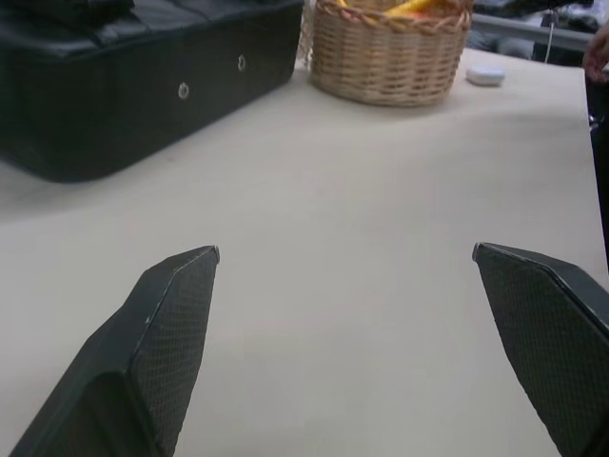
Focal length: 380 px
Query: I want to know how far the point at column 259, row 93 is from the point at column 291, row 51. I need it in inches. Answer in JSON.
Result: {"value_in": 2.6}
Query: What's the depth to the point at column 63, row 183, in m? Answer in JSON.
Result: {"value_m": 0.275}
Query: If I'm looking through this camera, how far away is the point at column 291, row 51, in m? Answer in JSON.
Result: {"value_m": 0.425}
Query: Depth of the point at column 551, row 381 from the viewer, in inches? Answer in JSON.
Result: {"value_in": 2.8}
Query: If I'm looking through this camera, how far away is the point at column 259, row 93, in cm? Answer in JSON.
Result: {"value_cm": 40.9}
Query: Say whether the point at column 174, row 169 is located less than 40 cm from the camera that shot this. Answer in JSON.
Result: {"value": true}
